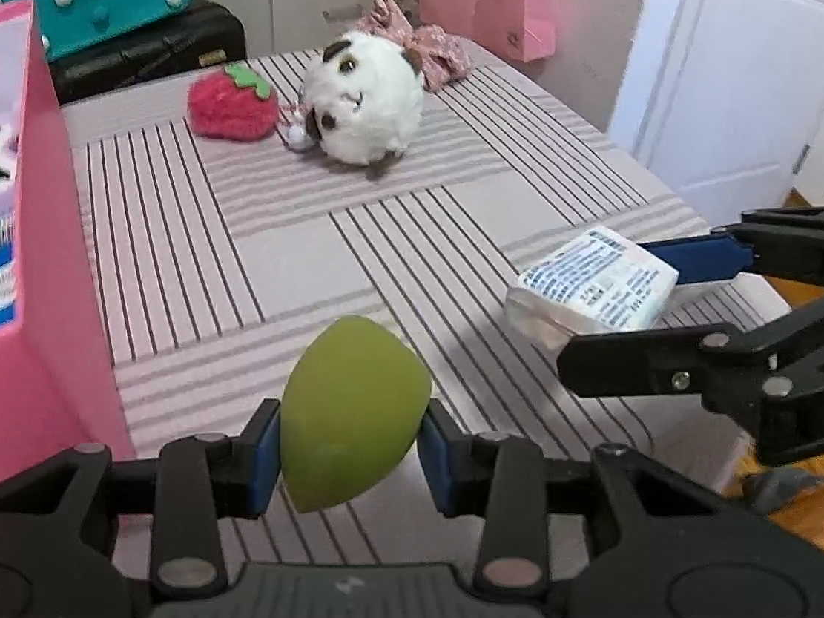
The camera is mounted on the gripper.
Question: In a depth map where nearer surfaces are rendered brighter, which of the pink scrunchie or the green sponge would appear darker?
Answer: the pink scrunchie

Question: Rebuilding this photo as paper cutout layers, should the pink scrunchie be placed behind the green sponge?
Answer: yes

